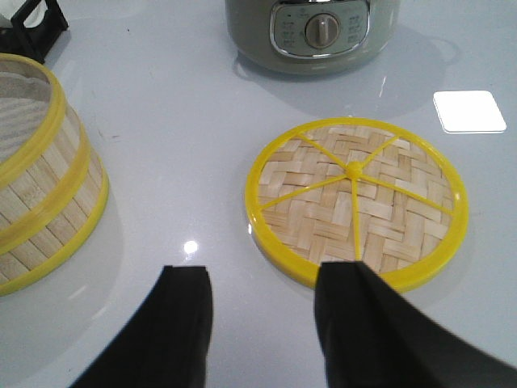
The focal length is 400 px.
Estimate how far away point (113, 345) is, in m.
0.078
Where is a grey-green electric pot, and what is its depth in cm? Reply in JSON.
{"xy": [296, 36], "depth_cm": 48.3}
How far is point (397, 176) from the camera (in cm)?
39.2
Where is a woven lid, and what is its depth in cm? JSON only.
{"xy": [342, 189], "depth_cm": 38.3}
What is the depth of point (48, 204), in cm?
35.9
